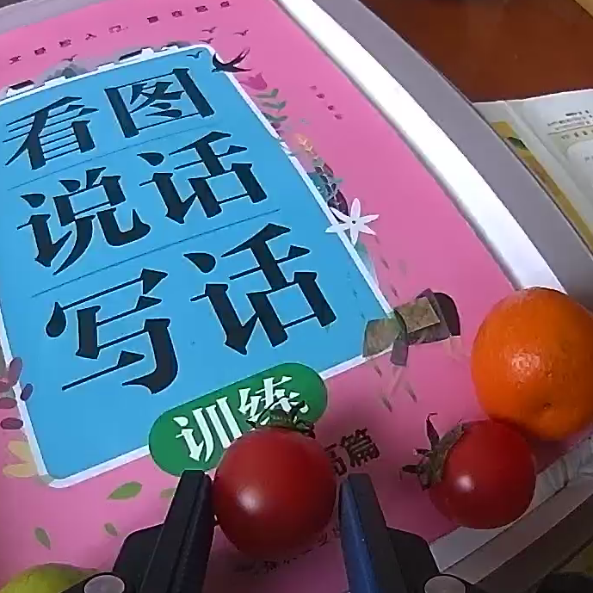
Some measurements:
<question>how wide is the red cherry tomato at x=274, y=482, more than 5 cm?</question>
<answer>no</answer>
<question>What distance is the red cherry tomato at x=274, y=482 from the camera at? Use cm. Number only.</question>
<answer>10.8</answer>
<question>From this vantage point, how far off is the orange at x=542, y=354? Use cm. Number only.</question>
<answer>12.3</answer>
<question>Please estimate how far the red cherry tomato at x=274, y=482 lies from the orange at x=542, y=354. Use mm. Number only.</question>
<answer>74</answer>
